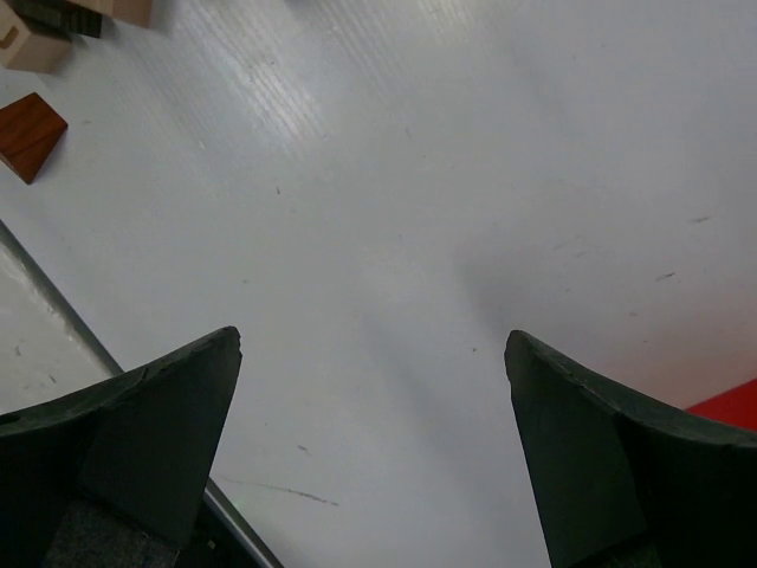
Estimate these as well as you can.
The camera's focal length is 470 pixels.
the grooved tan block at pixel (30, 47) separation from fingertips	28.4 centimeters.
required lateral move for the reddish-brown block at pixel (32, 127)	Left.
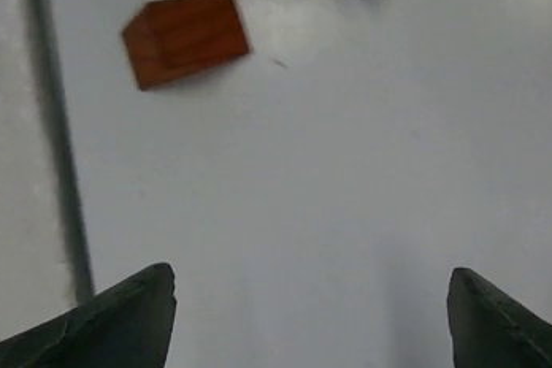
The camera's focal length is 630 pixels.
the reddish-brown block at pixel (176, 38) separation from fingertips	16.8 centimeters.
